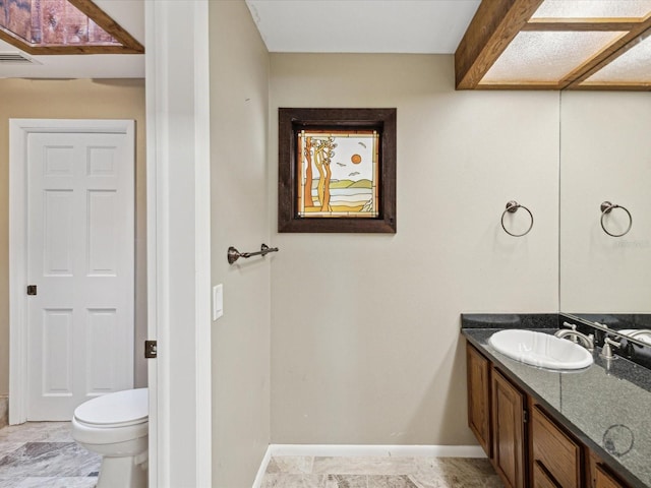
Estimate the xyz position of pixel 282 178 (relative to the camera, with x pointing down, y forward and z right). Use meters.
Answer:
(-0.42, 2.45, -0.27)

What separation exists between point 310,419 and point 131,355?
1.41 m

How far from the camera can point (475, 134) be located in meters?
2.43

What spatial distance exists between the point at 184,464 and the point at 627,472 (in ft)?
4.16

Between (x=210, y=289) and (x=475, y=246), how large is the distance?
1.74 meters

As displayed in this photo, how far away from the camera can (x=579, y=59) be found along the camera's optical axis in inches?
82.2

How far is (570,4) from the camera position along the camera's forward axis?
1.61 meters

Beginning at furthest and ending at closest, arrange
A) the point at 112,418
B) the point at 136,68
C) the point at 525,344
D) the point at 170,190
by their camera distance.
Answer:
the point at 136,68
the point at 525,344
the point at 112,418
the point at 170,190

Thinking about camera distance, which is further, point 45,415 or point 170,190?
point 45,415

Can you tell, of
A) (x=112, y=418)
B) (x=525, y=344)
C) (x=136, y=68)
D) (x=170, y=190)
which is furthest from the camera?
(x=136, y=68)

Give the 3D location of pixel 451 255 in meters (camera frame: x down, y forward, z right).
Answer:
(0.07, 2.45, 0.80)

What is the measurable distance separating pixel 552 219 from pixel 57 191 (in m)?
3.44

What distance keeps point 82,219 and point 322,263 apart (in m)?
1.84

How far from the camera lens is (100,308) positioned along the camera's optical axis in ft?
9.39

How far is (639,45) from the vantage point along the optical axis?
69.4 inches

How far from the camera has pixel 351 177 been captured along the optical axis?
2498 mm

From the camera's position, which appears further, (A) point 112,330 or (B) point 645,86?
(A) point 112,330

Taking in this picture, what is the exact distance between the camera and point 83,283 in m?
2.86

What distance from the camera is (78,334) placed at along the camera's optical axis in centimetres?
286

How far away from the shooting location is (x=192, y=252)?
49.8 inches

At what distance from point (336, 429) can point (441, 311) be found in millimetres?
1016

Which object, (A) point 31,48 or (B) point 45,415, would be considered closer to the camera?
(A) point 31,48

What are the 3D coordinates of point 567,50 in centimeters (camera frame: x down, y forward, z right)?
(-100, 199, 125)
